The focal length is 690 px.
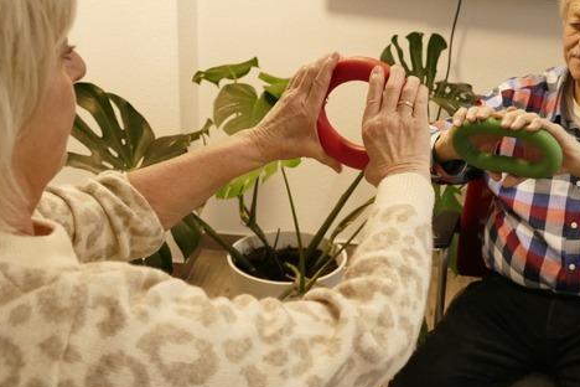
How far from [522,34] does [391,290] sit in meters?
1.98

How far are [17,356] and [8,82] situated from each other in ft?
0.81

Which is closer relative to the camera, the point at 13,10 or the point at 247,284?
the point at 13,10

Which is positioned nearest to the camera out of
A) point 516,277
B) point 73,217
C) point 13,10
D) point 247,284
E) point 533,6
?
point 13,10

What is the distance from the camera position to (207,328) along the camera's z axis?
702 millimetres

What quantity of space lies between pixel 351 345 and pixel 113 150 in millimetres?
1257

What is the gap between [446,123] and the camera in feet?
5.31

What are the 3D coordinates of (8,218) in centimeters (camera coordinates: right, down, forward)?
(-28, 3, 71)

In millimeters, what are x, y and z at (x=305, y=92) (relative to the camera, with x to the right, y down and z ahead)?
(27, -177, 1210)

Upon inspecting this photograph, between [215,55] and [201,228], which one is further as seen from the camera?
[215,55]

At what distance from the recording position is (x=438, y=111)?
8.26ft

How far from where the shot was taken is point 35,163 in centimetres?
76

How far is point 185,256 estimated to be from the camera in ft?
6.41

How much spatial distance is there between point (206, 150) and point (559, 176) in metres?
0.83

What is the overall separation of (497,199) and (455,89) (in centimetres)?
51

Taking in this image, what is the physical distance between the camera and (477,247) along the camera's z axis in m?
1.74

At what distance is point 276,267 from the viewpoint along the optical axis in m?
2.17

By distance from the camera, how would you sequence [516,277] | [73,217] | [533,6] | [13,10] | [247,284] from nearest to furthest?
[13,10] < [73,217] < [516,277] < [247,284] < [533,6]

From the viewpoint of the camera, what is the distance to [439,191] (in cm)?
196

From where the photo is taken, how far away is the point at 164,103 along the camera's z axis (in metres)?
2.54

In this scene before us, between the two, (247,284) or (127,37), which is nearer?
(247,284)

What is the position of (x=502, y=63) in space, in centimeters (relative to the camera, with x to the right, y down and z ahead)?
(79, -48, 254)

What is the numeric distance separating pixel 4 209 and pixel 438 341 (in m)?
1.06
